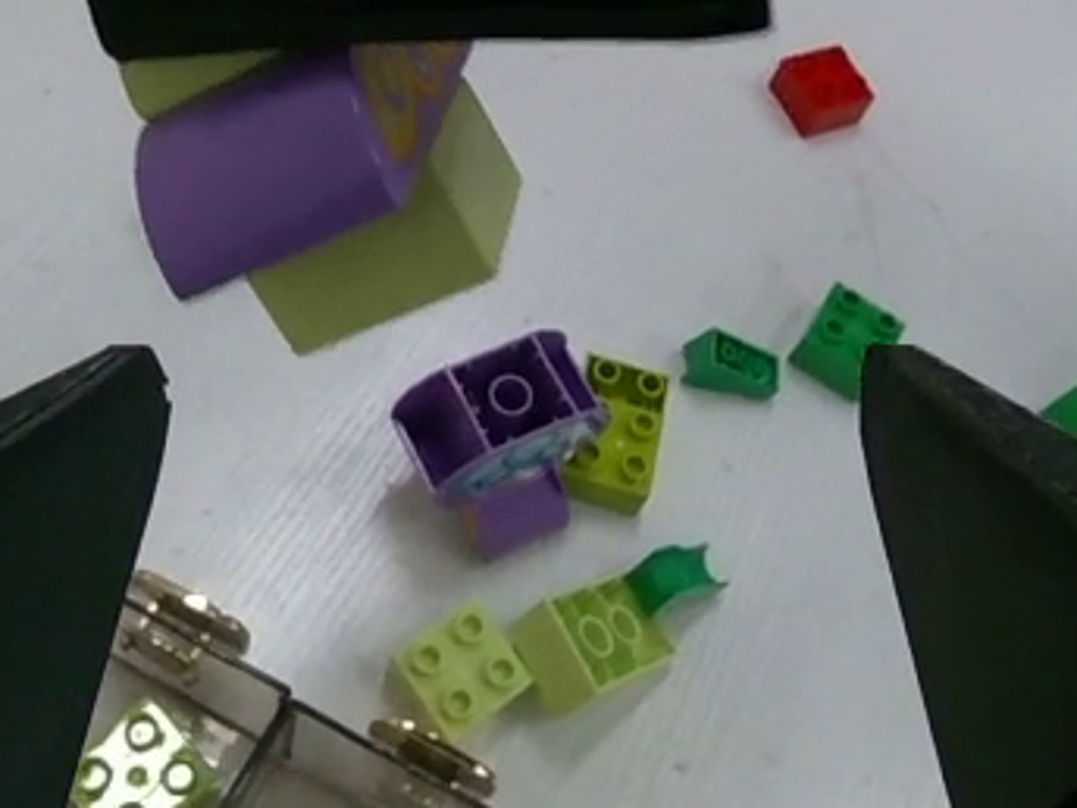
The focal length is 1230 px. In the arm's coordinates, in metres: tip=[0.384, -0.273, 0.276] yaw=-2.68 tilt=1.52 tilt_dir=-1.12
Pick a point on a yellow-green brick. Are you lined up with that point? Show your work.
Yellow-green brick: pixel (439, 242)
Spot straight below the gripper: (378, 762)
Gap right in the image ≈ -0.008 m (measured in the arm's xy plane; from this camera angle, the point appears right of the landing spot)
Gap up in the image ≈ 0.017 m
Image right, in the arm's axes = (cos(yaw), sin(yaw)) = (cos(-2.68), sin(-2.68)) = (-0.895, -0.445)
Image up, in the arm's axes = (-sin(yaw), cos(yaw)) = (0.445, -0.895)
Move = gap right × image right + gap up × image up = -0.008 × (-0.895, -0.445) + 0.017 × (0.445, -0.895) = (0.015, -0.012) m
New position = tip + move = (0.384, -0.273) + (0.015, -0.012) = (0.399, -0.285) m
Length of the move = √(0.015² + (-0.012)²) = 0.019 m
Lined up (within 0.02 m)? 0.019 < 0.02, so yes
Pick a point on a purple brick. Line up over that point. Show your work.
Purple brick: pixel (308, 148)
Spot straight below the gripper: (378, 762)
Gap right in the image ≈ -0.025 m
Gap up in the image ≈ 0.013 m
Image right, in the arm's axes = (cos(yaw), sin(yaw)) = (cos(-2.68), sin(-2.68)) = (-0.895, -0.445)
Image up, in the arm's axes = (-sin(yaw), cos(yaw)) = (0.445, -0.895)
Move = gap right × image right + gap up × image up = -0.025 × (-0.895, -0.445) + 0.013 × (0.445, -0.895) = (0.028, -0.001) m
New position = tip + move = (0.384, -0.273) + (0.028, -0.001) = (0.412, -0.274) m
Length of the move = √(0.028² + (-0.001)²) = 0.028 m
Lined up before the move (within 0.02 m)? 0.028 ≥ 0.02, so no
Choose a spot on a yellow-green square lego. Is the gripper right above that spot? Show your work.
Yellow-green square lego: pixel (461, 671)
Spot straight below the gripper: (378, 762)
Gap right in the image ≈ 0.025 m
Gap up in the image ≈ 0.034 m
Image right, in the arm's axes = (cos(yaw), sin(yaw)) = (cos(-2.68), sin(-2.68)) = (-0.895, -0.445)
Image up, in the arm's axes = (-sin(yaw), cos(yaw)) = (0.445, -0.895)
Move = gap right × image right + gap up × image up = 0.025 × (-0.895, -0.445) + 0.034 × (0.445, -0.895) = (-0.007, -0.042) m
New position = tip + move = (0.384, -0.273) + (-0.007, -0.042) = (0.377, -0.315) m
Length of the move = √((-0.007)² + (-0.042)²) = 0.043 m
Lined up (within 0.02 m)? 0.043 ≥ 0.02, so no
